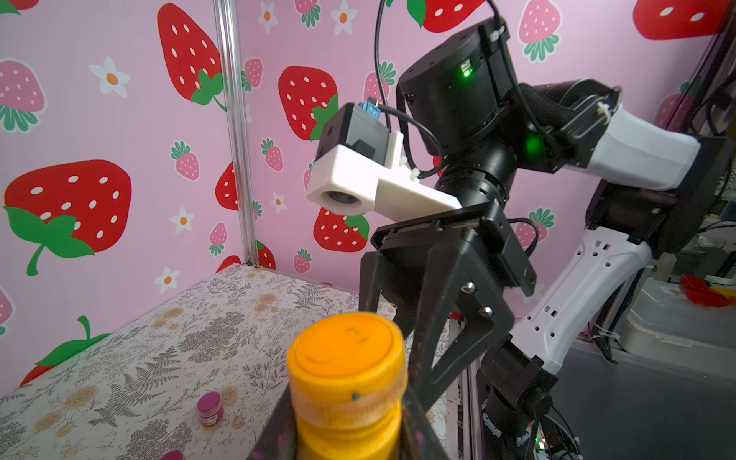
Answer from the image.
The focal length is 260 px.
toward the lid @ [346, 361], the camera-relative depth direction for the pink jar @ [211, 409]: closer
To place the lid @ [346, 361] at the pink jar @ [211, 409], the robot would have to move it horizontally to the left in the image.
